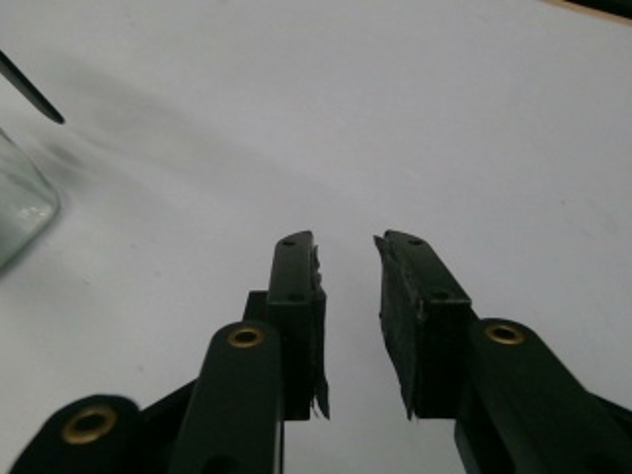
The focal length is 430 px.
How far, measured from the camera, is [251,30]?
12.11 inches

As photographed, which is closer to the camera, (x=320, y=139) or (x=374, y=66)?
(x=320, y=139)

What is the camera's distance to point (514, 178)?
0.232m

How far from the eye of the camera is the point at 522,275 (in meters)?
0.201

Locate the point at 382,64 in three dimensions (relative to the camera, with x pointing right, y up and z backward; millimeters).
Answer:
(44, 114, -284)

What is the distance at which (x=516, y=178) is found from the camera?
0.232 metres

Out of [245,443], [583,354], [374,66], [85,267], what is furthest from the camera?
[374,66]

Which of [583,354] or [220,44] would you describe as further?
[220,44]

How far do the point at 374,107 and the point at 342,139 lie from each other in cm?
3.3

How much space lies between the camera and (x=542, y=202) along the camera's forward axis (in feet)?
0.732

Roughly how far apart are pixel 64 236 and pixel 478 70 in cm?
26.7

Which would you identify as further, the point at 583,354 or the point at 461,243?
the point at 461,243

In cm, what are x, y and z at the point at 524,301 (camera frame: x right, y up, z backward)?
(9.4, -2.9, -19.4)

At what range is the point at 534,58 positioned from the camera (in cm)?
28.6

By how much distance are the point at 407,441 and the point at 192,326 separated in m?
0.102

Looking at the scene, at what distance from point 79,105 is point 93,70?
0.115 ft

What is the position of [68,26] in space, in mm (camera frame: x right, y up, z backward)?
(-186, 158, -317)

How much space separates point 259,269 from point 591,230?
0.166 meters

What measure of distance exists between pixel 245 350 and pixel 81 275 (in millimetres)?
171

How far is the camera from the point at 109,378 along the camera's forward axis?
179 millimetres

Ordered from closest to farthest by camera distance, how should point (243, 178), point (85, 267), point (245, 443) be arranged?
1. point (245, 443)
2. point (85, 267)
3. point (243, 178)

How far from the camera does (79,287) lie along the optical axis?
0.202 meters

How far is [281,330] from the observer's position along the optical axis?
0.076 m
